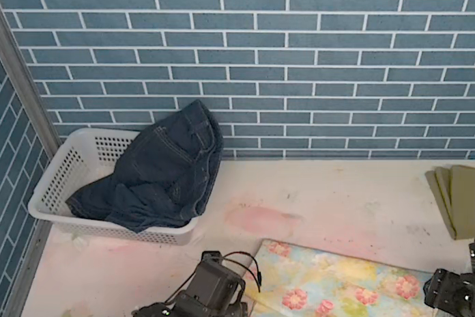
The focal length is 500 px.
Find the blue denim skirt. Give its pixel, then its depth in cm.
(169, 171), 116.5 cm
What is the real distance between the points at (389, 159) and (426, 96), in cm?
20.5
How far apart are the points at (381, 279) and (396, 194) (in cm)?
26.4
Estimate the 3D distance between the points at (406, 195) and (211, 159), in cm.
46.5
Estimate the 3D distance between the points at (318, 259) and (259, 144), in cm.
36.5
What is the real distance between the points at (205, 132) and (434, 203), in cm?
54.9
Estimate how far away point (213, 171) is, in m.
1.041
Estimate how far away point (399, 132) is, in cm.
122.0
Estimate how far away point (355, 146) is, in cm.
125.9
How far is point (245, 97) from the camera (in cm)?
114.1
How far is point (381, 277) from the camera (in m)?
0.999
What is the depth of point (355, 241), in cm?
109.7
